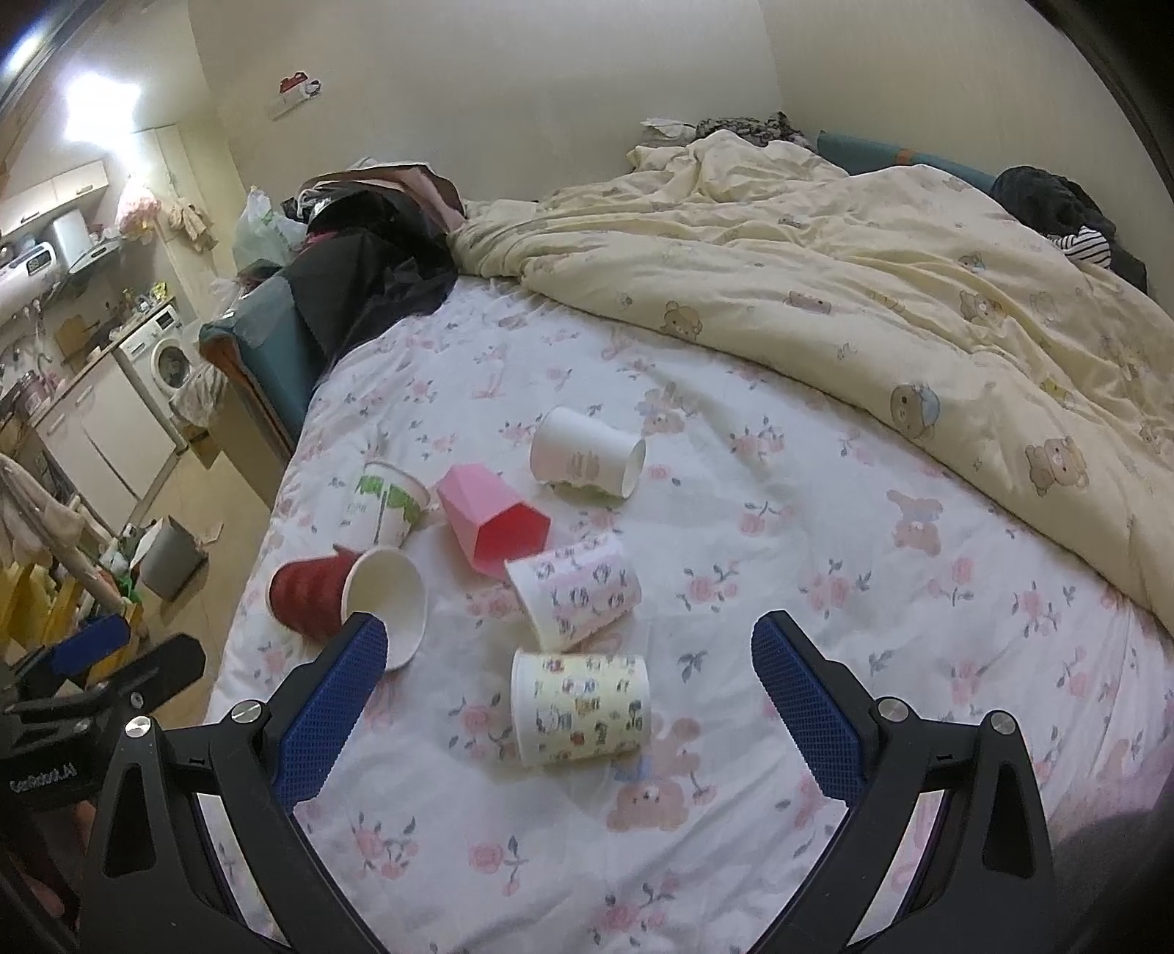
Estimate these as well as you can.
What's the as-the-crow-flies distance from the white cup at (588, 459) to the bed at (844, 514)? 8.3 inches.
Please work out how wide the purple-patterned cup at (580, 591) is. 2.8 inches.
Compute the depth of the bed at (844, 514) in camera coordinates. 11.9 inches.
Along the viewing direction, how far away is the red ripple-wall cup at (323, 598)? 10.5 inches.
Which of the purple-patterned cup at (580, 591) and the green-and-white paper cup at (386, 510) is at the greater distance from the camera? The green-and-white paper cup.
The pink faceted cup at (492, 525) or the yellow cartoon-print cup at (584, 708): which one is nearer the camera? The yellow cartoon-print cup.
